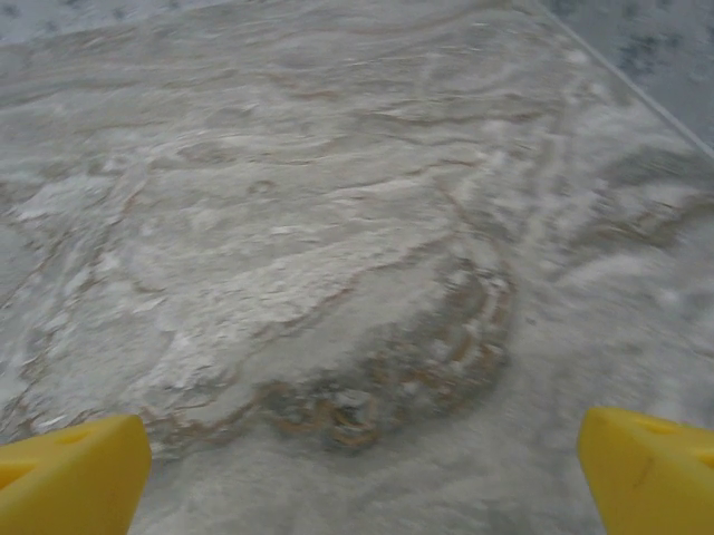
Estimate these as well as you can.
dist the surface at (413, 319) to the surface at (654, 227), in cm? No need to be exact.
12

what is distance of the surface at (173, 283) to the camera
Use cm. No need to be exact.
21

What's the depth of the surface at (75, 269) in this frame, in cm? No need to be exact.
22

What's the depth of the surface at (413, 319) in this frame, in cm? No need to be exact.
19

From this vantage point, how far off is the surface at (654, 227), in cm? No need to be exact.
20

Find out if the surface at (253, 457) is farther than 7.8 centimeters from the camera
yes

